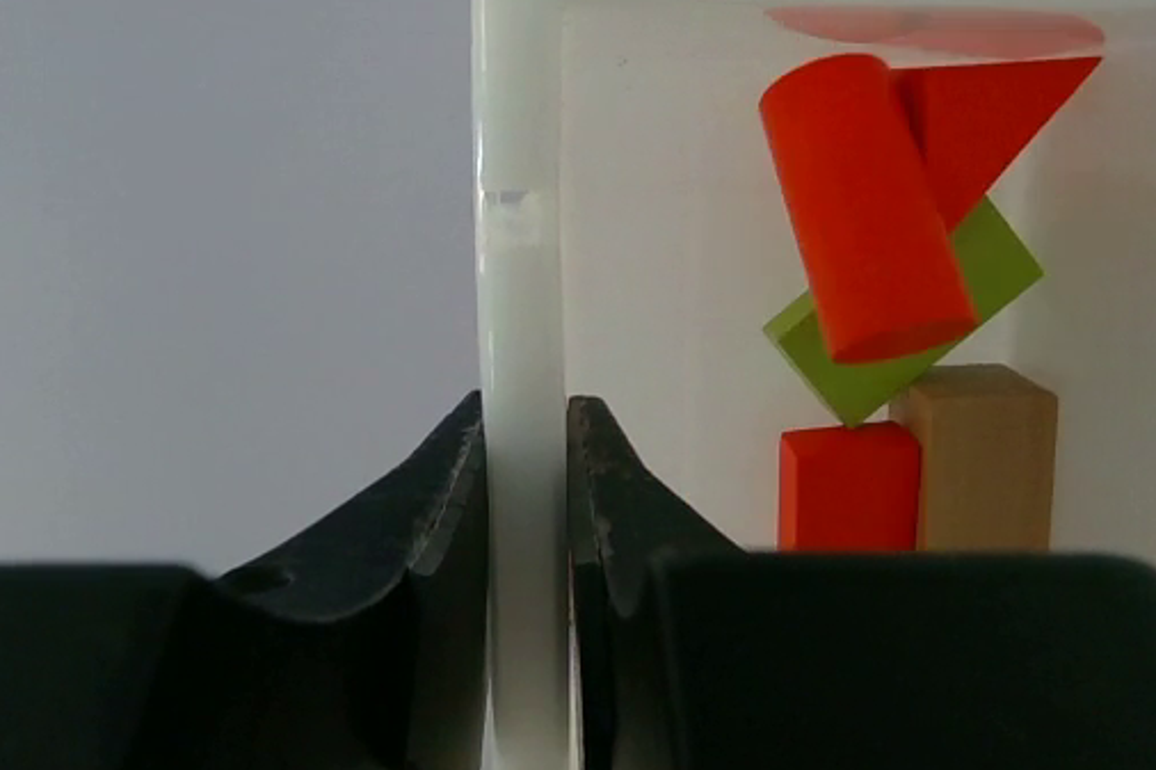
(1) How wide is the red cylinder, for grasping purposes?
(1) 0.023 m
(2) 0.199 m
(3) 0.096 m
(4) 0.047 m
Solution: 1
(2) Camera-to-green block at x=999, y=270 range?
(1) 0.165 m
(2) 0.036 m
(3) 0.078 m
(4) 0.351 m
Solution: 1
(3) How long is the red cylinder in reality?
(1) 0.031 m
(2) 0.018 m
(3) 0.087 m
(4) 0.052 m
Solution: 4
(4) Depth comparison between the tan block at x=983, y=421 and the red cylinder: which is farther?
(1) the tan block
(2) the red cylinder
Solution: 1
